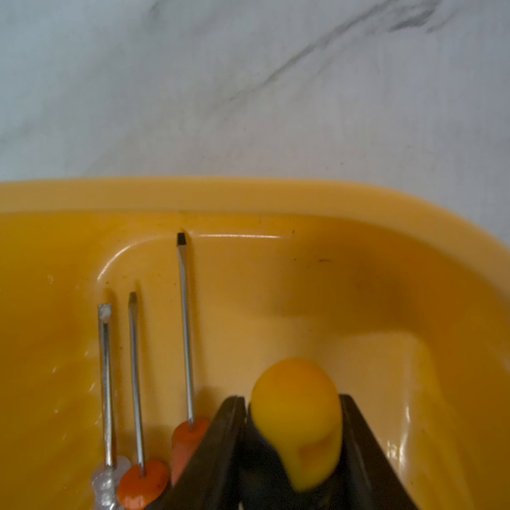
which direction should the robot hand go, and how much, to face the orange screwdriver located at (142, 486) straight on
(a) left: 6 cm, up: 5 cm
(b) right: 6 cm, up: 5 cm
(c) right: 6 cm, down: 5 cm
(d) left: 6 cm, down: 5 cm
(d)
Q: Based on the wrist camera image, which vertical direction must the end effector shift to point directly at the yellow cap located at (295, 409)?
(a) up
(b) down
(a)
